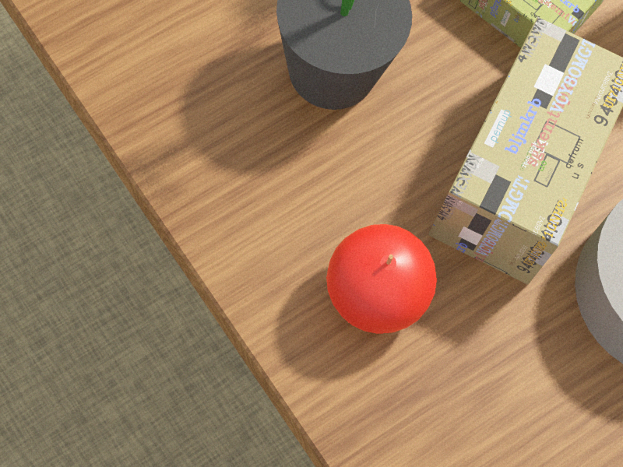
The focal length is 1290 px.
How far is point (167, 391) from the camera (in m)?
1.417
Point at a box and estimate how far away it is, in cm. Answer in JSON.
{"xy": [533, 153], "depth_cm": 75.3}
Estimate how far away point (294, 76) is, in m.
0.809
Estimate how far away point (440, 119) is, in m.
0.837
